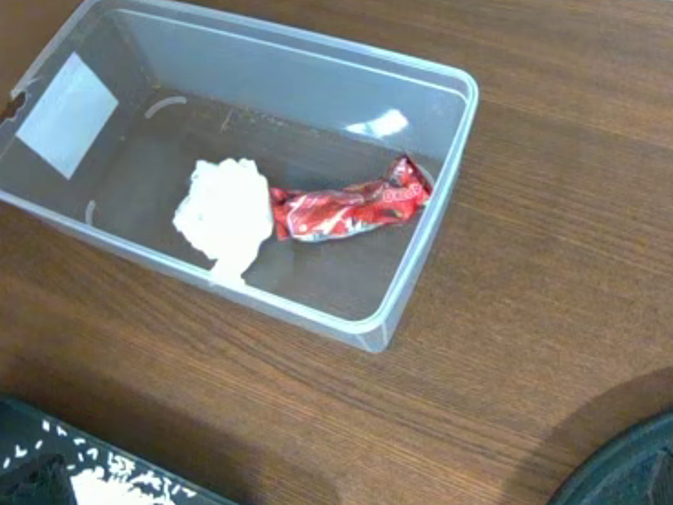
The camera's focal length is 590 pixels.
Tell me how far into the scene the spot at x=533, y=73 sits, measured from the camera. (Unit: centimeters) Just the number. 49.0
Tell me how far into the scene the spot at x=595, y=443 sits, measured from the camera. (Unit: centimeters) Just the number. 36.3
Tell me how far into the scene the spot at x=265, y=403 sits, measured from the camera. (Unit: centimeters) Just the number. 41.3
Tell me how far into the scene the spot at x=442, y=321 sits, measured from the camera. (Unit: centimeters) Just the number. 41.5
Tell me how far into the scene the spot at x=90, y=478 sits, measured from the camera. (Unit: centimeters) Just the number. 40.9
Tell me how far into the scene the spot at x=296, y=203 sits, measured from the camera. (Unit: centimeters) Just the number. 44.6
